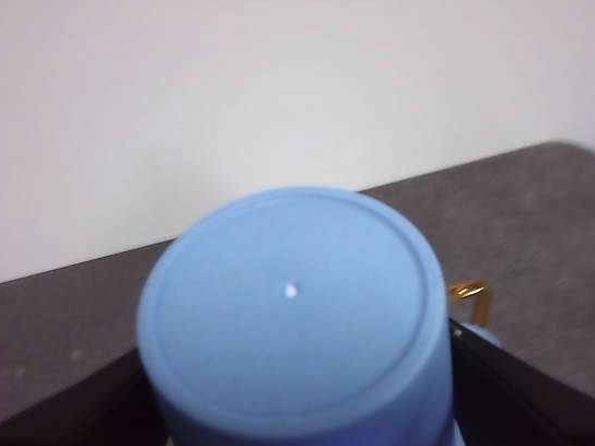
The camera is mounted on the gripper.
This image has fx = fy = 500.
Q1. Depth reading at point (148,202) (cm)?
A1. 75.5

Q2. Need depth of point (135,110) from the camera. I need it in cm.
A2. 68.4

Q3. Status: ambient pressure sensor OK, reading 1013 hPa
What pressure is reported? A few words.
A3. 1013 hPa

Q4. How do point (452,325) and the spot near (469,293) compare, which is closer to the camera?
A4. point (452,325)

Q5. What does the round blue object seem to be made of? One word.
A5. Plastic

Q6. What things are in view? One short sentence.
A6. A round blue object, a bent gold-coloured piece, dark gripper parts, a dark grey surface and a pale background are in view.

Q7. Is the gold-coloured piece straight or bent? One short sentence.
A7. The gold-coloured piece is bent.

